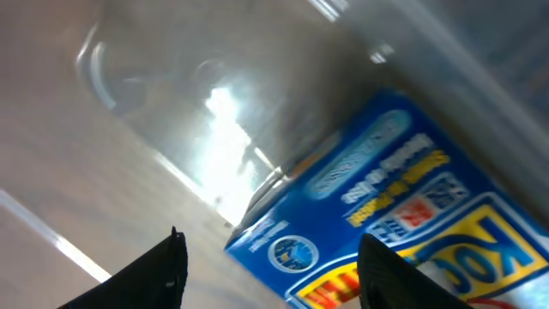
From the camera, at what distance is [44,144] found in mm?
165

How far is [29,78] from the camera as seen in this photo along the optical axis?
0.496 feet

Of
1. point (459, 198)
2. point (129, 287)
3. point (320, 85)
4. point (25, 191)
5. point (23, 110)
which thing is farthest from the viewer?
point (25, 191)

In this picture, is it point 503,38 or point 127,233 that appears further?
point 127,233

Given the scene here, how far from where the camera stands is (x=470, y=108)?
11.8 centimetres

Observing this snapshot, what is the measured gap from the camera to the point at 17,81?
0.15 m

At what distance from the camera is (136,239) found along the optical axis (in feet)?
0.58

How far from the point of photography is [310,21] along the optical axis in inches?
4.61

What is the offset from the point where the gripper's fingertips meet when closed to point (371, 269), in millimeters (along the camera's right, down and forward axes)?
(30, 0, -12)

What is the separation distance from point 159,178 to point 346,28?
0.402ft

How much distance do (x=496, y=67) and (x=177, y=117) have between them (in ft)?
0.47

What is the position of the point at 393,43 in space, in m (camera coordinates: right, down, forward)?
(0.050, -0.045, 0.115)

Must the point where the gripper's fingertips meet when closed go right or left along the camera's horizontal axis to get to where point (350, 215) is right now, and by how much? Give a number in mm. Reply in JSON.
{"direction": "right", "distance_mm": 30}

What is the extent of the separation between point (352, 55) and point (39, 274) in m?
0.26

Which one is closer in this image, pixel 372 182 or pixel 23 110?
pixel 372 182

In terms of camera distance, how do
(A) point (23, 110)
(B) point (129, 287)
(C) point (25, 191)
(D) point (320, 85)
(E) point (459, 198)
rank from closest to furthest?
(B) point (129, 287), (E) point (459, 198), (D) point (320, 85), (A) point (23, 110), (C) point (25, 191)

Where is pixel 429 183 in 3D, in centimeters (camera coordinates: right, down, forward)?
(5.5, 1.0, 9.6)

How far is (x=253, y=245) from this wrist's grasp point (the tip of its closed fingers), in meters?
0.03

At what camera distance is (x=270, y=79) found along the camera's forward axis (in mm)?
128

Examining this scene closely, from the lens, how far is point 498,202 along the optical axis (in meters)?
0.10

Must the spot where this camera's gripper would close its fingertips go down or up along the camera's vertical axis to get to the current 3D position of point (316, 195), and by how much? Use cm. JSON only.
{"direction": "up", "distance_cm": 1.9}

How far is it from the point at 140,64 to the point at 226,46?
0.151 ft

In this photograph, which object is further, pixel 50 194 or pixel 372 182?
pixel 50 194

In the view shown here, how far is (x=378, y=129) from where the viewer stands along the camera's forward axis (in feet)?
0.30

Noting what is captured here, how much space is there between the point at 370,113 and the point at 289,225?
0.05m

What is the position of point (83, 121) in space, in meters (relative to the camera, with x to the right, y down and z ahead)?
(-0.105, -0.018, 0.154)

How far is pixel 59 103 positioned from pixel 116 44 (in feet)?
0.17
